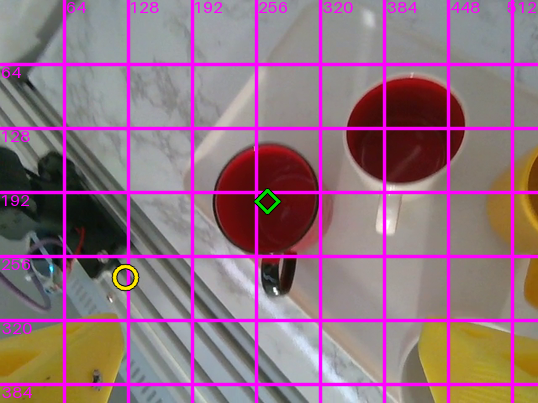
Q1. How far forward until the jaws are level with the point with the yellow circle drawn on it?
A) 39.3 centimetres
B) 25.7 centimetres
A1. B

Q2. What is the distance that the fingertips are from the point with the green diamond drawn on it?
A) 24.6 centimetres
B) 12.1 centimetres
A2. A

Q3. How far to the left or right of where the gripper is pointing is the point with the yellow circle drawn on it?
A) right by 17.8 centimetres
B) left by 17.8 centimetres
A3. B

